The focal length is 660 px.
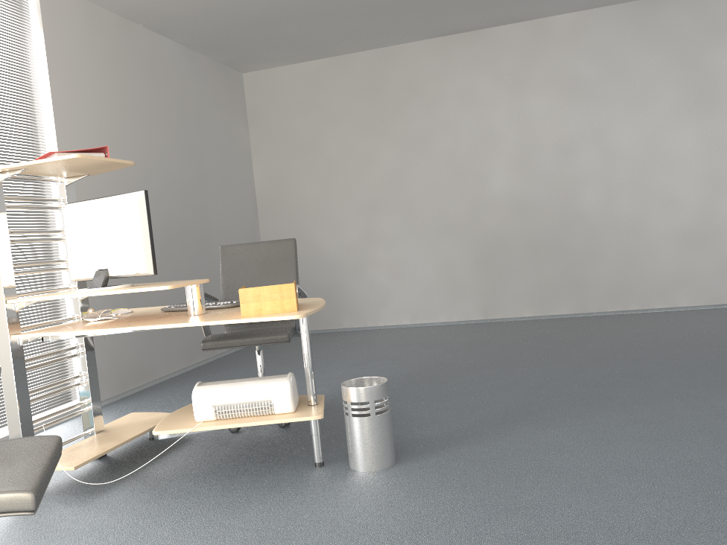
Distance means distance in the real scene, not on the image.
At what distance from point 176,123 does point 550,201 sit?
3.70 meters

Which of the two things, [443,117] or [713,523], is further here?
[443,117]

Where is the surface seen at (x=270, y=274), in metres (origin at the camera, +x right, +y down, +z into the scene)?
(-0.58, 0.01, 4.07)

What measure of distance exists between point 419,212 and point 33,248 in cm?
387

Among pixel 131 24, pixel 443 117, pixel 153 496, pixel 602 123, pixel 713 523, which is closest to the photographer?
pixel 713 523

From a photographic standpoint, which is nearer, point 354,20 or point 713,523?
point 713,523

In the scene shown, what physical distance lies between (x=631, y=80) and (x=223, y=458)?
17.3ft

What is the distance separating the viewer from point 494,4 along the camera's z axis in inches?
236

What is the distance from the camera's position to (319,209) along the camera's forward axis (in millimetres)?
7317

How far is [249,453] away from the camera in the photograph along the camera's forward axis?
10.8 feet

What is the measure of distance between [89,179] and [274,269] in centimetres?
176

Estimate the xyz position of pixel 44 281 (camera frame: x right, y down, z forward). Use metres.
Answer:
(-2.13, 0.06, 4.41)

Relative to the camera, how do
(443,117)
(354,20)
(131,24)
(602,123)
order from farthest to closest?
(443,117)
(602,123)
(354,20)
(131,24)

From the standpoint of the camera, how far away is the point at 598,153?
6.47m

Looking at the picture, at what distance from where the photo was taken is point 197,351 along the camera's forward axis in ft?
19.8

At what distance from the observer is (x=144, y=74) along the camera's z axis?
221 inches

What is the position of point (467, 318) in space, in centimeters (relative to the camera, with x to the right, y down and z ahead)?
(110, 48, 696)

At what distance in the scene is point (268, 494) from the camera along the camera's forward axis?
2.70m

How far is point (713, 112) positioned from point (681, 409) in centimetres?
402

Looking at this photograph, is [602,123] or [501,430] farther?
[602,123]

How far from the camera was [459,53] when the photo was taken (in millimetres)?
6767

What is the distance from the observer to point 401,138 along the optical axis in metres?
7.01

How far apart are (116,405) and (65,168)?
2.22 meters
